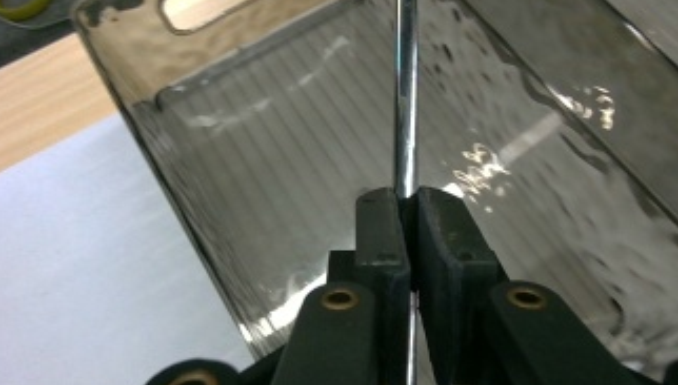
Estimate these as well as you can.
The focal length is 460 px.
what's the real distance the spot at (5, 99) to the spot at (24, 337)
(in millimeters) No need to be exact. 168 millimeters
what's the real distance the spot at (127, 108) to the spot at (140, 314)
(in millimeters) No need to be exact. 105 millimeters
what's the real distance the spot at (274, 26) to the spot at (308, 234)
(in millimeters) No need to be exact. 140 millimeters
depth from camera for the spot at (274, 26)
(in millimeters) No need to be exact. 294 millimeters
